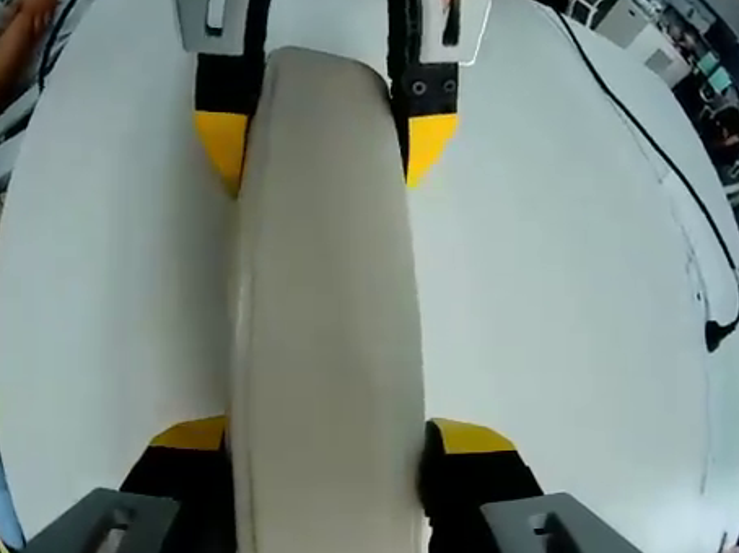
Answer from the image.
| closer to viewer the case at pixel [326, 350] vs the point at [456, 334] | the case at pixel [326, 350] |
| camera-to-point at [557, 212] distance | 8 inches |
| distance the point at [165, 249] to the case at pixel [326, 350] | 4 inches |
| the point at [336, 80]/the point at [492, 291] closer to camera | the point at [336, 80] |
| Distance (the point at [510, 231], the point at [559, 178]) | 3 inches |
